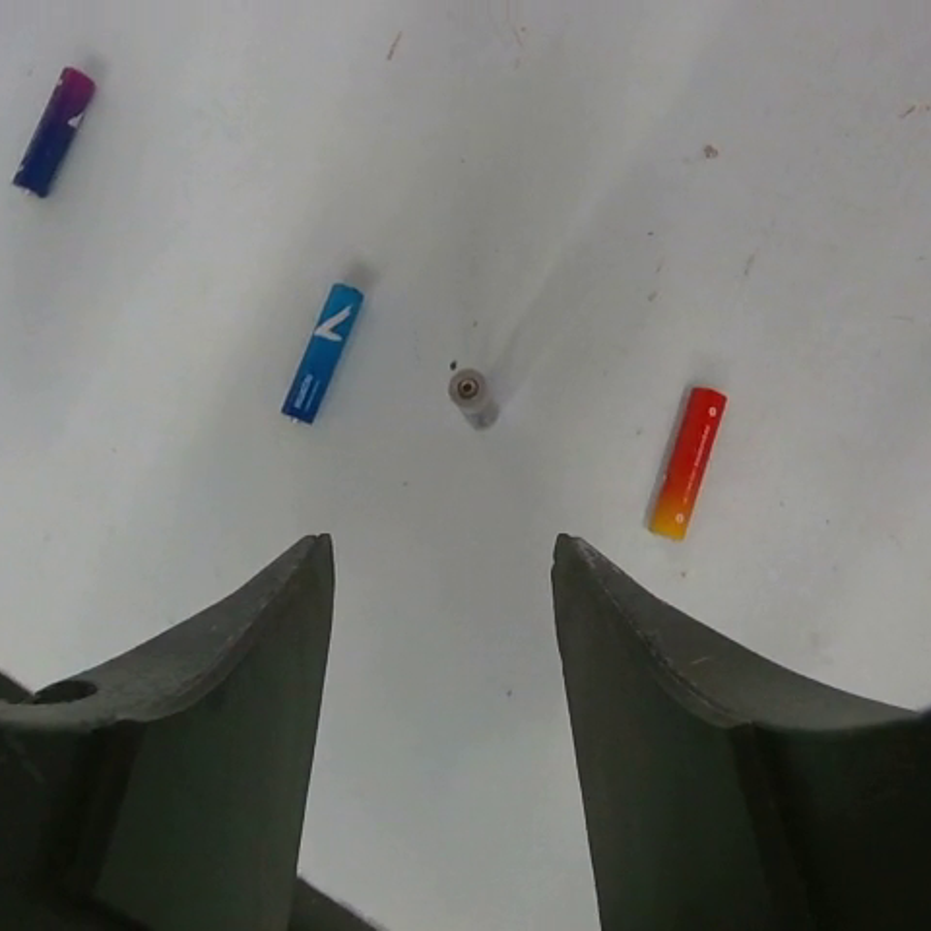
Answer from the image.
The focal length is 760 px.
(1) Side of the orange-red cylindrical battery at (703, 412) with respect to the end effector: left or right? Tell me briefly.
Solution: My answer: right.
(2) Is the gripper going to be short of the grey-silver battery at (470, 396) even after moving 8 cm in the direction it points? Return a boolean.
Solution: False
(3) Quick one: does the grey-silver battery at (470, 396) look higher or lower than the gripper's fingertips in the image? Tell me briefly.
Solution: In the image, the grey-silver battery at (470, 396) appears higher than the gripper's fingertips.
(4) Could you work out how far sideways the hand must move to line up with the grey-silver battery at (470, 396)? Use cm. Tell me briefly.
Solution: From here, 0.7 cm right.
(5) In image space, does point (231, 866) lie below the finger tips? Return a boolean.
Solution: True.
